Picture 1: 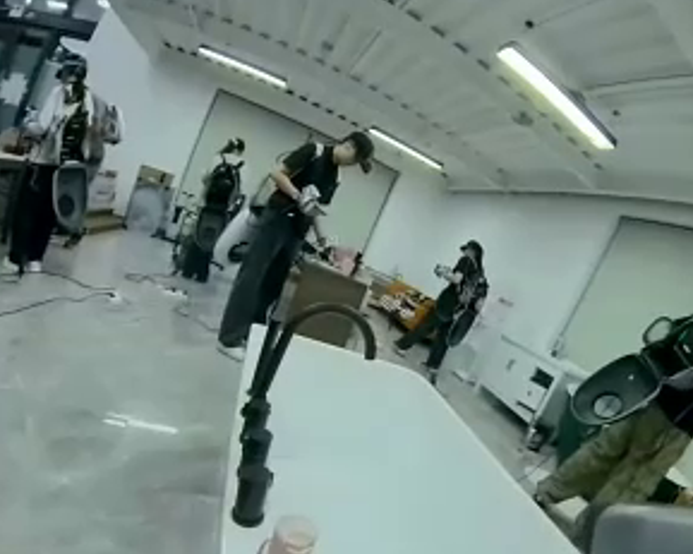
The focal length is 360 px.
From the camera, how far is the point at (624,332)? ~293 centimetres
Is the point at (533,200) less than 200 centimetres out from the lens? No
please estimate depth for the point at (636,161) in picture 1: ~299 centimetres
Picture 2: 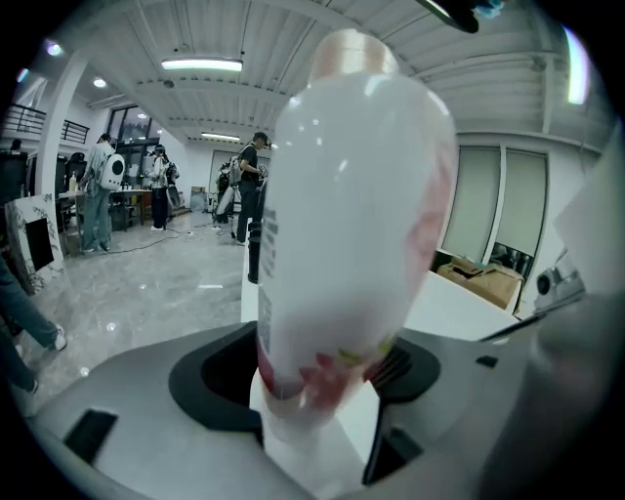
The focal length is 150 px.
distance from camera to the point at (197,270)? ~128 centimetres
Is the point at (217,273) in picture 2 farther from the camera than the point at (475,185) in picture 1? No
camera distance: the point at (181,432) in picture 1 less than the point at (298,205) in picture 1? Yes
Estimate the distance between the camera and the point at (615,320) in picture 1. ~308 centimetres
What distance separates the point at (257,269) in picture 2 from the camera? ~27 centimetres
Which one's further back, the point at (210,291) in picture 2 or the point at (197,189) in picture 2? The point at (197,189) in picture 2
